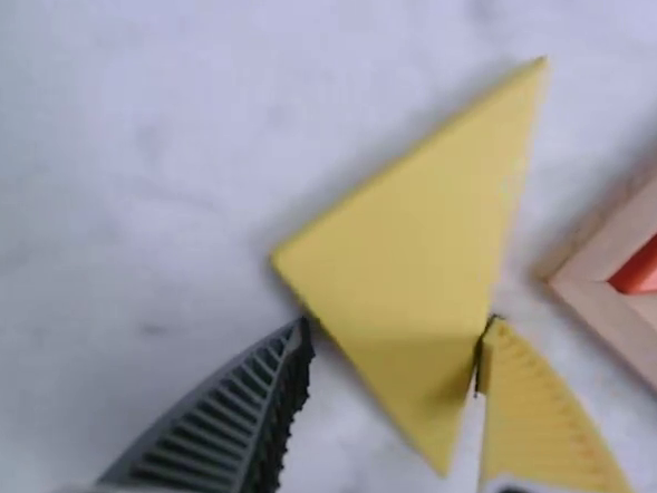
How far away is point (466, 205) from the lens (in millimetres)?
105

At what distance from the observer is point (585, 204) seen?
0.110 metres

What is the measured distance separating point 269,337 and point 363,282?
0.94 inches

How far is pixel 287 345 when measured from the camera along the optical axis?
0.108 metres

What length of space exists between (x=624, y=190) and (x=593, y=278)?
0.066 ft

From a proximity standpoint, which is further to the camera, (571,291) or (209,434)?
(571,291)

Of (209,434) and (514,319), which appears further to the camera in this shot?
(514,319)

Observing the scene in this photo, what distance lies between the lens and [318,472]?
0.415ft

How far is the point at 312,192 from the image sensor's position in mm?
110

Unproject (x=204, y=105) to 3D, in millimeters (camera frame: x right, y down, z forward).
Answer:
(-26, -29, 106)

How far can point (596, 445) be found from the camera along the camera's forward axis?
8.3 cm

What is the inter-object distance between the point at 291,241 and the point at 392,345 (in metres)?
0.032

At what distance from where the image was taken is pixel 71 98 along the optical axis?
107 mm

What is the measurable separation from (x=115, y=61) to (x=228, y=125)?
2.6 cm

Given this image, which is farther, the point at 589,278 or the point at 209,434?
the point at 589,278

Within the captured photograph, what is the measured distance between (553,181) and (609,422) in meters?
0.063

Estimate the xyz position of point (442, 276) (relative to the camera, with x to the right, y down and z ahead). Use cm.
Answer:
(2.5, 0.6, 10.8)

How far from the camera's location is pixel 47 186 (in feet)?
0.365

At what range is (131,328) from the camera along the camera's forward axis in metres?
0.118

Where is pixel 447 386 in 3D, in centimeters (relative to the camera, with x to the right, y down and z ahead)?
(2.7, 3.2, 11.5)

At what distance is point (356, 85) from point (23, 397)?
107 mm
